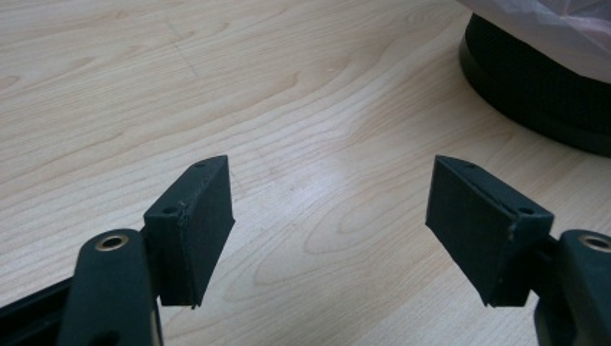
- Between point <274, 147> and point <352, 215>, what's closest to the camera? Reply in plain English.
- It's point <352, 215>.
- Estimate the camera's range to the black wall at <533, 80>. (in meters) No need to be exact. Reply in plain English.
- 0.21m or so.
- What's the z-distance of point <39, 175> from the camera in meters? No need to be exact. Reply in plain English.
- 0.18m, roughly.
- Tell which is farther away: point <473, 105> or point <490, 276>. Reply in plain English.
- Point <473, 105> lies farther out.
- Say the depth of point <255, 277>. (in meters) No need to be exact. Reply in plain English.
- Its depth is about 0.15m.
- How far would I have to move to get from the black wall at <533, 80> to point <175, 193> in a straight line in meters? No need to be exact. Reply in plain English.
- Looks like 0.24m.
- how about point <175, 193>, is it farther than 0.05m from the camera
- yes
